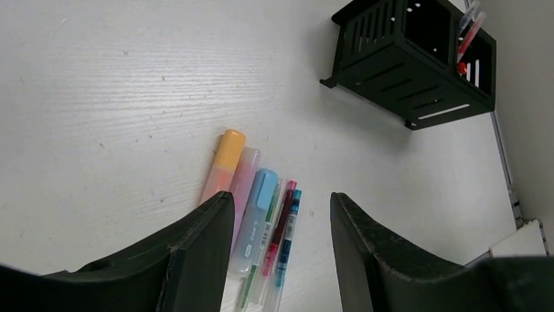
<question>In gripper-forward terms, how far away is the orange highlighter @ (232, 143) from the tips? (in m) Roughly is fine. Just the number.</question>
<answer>0.17</answer>
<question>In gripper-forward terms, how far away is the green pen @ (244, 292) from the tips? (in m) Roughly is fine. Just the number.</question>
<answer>0.05</answer>
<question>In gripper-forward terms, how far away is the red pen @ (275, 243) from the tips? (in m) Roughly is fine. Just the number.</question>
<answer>0.10</answer>
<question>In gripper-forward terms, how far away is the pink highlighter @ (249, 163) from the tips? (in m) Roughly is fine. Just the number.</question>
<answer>0.16</answer>
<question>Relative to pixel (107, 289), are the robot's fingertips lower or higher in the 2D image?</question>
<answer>higher</answer>
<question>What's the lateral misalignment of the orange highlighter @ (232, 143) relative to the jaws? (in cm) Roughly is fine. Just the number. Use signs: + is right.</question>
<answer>-6</answer>
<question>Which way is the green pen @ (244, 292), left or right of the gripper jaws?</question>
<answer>left</answer>
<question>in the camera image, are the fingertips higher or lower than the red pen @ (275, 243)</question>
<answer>higher</answer>
